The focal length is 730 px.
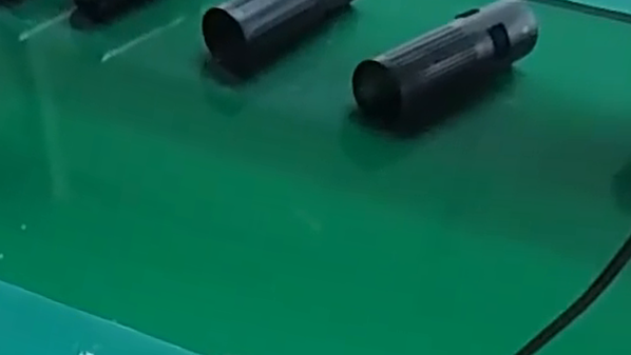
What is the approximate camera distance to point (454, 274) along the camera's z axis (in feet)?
2.32

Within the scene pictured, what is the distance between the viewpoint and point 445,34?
64.9cm

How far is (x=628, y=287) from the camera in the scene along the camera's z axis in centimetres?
69.5

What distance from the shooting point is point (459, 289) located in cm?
70.7

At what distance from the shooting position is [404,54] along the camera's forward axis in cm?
61.9

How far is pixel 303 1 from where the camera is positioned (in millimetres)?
676

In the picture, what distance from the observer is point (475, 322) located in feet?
2.31

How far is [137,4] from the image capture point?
2.299 feet
